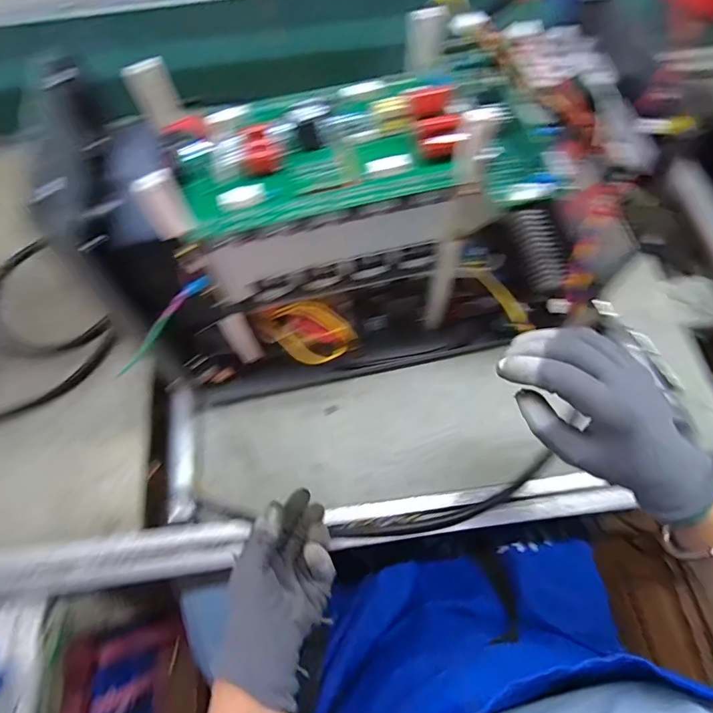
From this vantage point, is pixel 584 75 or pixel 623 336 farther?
pixel 623 336

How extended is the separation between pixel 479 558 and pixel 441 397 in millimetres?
197

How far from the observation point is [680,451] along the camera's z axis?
297 millimetres

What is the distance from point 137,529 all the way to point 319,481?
0.202m

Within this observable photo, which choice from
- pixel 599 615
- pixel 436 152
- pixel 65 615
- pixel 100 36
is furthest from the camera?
pixel 100 36

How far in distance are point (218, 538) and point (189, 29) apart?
97.5 centimetres

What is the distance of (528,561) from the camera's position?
0.513 meters

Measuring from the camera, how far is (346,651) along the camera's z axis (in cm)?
46.4

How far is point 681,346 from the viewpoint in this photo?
21.04 inches

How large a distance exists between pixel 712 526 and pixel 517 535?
0.256m

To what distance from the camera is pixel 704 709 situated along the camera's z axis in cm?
23.2

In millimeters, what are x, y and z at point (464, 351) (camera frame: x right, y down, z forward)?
(133, -6, 545)

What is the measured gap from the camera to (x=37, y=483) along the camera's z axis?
512 millimetres

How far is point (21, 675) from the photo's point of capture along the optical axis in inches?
15.94

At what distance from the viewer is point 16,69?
799mm

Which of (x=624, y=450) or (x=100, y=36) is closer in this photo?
(x=624, y=450)

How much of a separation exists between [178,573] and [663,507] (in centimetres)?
44.4

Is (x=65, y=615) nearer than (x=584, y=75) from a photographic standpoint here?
No

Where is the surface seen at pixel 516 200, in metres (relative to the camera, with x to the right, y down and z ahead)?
(0.120, -0.117, 0.331)

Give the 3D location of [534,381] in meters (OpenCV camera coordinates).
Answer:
(0.124, 0.017, 0.307)

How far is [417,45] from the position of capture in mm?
377

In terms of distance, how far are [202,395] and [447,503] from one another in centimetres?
31.0

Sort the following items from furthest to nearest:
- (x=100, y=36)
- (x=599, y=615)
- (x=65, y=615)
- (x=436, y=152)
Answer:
(x=100, y=36)
(x=599, y=615)
(x=65, y=615)
(x=436, y=152)
